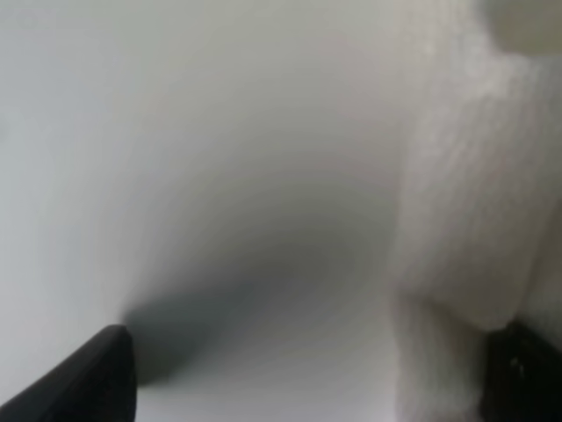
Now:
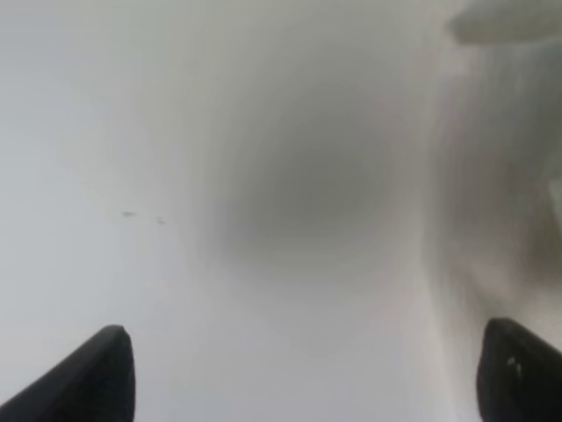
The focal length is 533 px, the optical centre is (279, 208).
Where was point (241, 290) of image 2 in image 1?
hidden
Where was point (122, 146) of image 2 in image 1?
out of view
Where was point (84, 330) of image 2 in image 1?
out of view
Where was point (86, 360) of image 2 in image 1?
on the gripper
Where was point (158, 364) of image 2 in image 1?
out of view
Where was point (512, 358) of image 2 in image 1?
on the gripper
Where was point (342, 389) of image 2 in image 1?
out of view
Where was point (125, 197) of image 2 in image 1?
out of view
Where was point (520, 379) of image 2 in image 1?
on the gripper
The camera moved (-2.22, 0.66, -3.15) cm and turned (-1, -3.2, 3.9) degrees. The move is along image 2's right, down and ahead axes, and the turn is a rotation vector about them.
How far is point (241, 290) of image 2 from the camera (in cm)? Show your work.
Same point in image 1: hidden, so can't triangulate
Estimated depth ≈ 15.8 cm
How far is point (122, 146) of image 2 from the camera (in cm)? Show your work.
Same point in image 1: out of view, so can't triangulate
Estimated depth ≈ 14.4 cm
